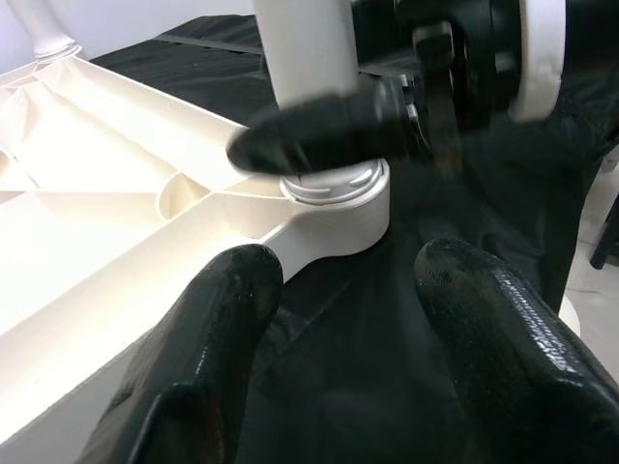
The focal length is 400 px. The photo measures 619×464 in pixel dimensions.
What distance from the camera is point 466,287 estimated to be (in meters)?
0.074

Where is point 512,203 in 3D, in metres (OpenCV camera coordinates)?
(0.120, -0.016, 0.236)

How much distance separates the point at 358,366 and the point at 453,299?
0.365 ft

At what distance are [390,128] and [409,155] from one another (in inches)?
0.57

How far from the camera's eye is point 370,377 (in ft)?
0.570

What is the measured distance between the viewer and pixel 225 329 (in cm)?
6.5

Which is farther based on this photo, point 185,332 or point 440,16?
point 440,16

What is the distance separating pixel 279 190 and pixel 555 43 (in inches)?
5.59

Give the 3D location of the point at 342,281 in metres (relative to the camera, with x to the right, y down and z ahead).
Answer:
(0.017, 0.028, 0.215)

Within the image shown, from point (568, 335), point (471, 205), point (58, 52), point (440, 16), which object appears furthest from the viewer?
point (58, 52)

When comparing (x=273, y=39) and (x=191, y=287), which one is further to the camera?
(x=273, y=39)

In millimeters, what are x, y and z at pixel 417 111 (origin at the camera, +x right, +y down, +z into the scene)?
(36, -40, 134)

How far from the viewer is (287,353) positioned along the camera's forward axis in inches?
7.46

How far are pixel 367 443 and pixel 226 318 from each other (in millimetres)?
119

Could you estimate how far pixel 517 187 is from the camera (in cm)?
24.6

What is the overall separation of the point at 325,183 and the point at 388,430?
11.0 cm

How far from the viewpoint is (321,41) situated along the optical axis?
0.153 m

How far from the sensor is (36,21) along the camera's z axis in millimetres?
458

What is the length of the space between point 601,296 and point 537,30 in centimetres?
115.4

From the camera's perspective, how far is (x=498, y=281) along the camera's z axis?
2.70 inches

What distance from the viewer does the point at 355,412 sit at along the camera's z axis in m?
0.164

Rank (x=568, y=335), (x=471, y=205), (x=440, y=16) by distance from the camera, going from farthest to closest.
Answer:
(x=471, y=205), (x=440, y=16), (x=568, y=335)

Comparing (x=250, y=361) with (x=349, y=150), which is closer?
(x=250, y=361)
